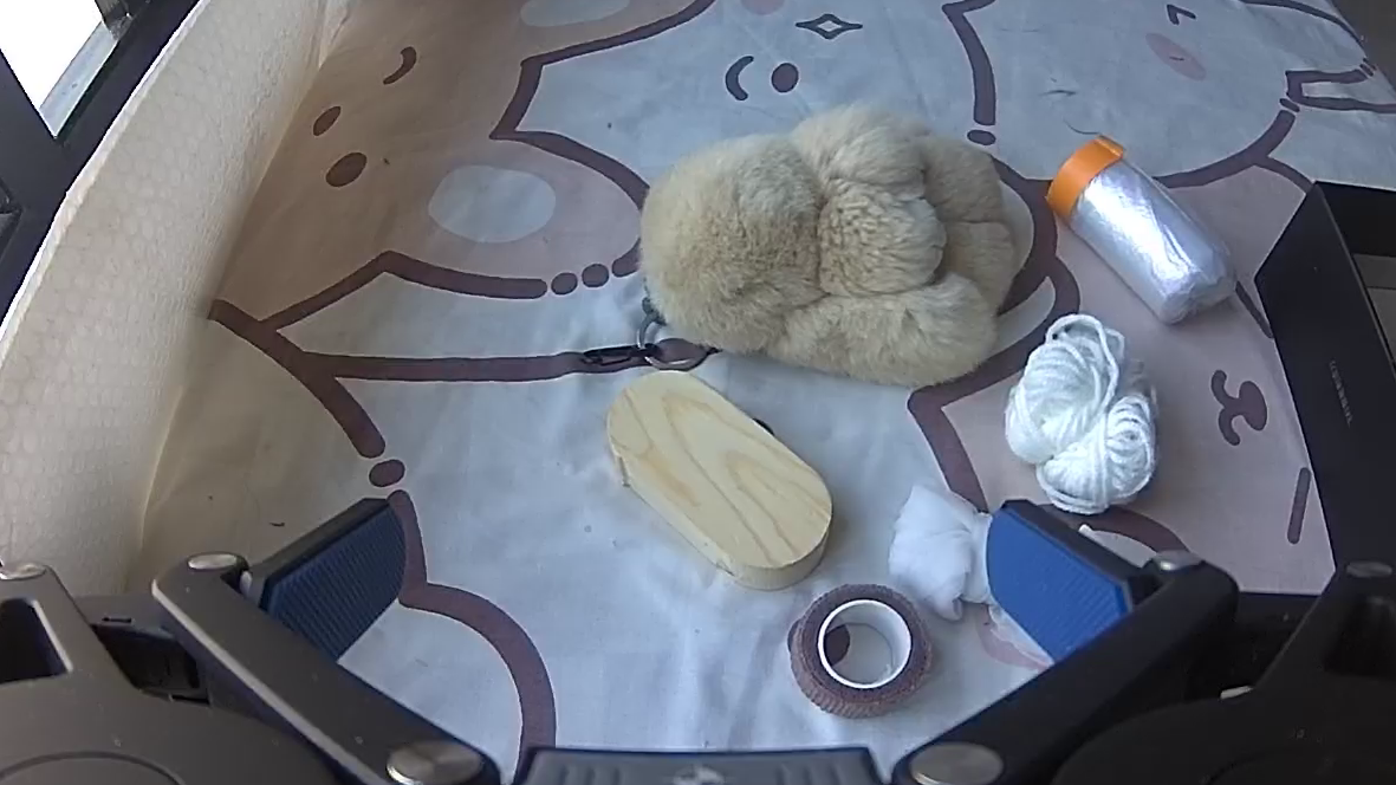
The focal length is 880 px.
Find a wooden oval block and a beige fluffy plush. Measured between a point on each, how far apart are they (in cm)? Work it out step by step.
Wooden oval block: pixel (719, 484), depth ≈ 30.1 cm
Beige fluffy plush: pixel (835, 244), depth ≈ 31.5 cm
Gap in the image plane ≈ 9.4 cm
Depth gap = 31.5 - 30.1 = 1.4 cm
Straight-line distance = √(gap in the image plane² + depth gap²) = √(9.4² + 1.4²) = 9.5 cm
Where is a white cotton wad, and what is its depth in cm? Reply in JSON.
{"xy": [935, 546], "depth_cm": 27.6}
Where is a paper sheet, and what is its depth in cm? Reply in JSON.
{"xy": [143, 208], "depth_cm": 28.0}
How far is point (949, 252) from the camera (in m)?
0.334
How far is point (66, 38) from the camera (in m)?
0.430
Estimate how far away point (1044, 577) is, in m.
0.114
